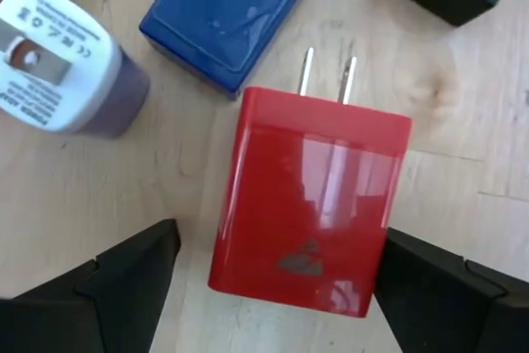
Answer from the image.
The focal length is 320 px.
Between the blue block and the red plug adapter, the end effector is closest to the red plug adapter.
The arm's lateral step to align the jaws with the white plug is 2.1 inches to the left.
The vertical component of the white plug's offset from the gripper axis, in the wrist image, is 2.2 inches up.
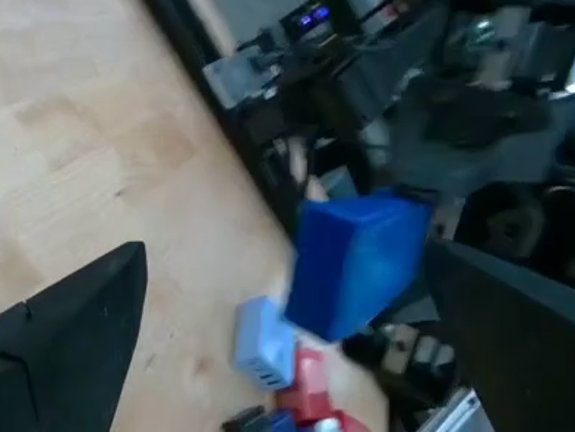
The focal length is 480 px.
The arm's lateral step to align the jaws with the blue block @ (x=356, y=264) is 0.7 inches to the right.
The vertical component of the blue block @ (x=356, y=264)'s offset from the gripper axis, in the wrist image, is 0.2 inches down.
